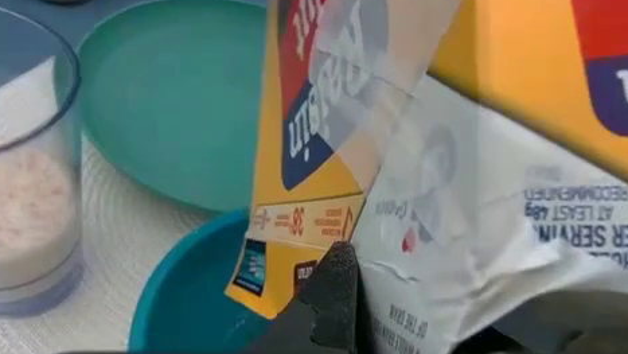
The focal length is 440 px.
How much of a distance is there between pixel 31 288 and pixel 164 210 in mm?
107

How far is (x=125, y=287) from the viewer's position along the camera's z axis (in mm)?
268

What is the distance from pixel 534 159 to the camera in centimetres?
6.4

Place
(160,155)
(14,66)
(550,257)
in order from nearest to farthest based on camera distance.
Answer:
(550,257), (14,66), (160,155)

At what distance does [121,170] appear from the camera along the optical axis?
0.294 m

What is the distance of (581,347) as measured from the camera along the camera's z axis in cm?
6.4

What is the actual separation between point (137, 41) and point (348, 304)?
0.399 metres

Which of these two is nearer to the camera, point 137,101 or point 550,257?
point 550,257

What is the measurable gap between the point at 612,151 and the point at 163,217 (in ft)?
0.944

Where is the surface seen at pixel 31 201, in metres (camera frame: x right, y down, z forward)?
(-0.113, 0.010, 0.173)

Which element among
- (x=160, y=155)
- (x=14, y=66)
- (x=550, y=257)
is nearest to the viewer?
(x=550, y=257)

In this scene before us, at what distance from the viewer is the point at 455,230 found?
0.067 meters

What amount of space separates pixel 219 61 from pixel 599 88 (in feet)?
1.310

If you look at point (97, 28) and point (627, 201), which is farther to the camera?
point (97, 28)

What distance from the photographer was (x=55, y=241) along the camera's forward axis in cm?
20.2

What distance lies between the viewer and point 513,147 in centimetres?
6.4

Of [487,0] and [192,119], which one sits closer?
[487,0]

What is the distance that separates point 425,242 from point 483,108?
0.023 meters

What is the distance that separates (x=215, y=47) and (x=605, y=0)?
408 millimetres

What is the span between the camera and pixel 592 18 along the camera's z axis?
65mm

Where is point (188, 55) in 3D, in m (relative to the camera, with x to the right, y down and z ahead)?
(-0.119, -0.115, 0.419)

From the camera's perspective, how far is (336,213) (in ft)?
0.355

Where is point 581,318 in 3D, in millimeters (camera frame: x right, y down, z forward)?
(38, 20, 61)
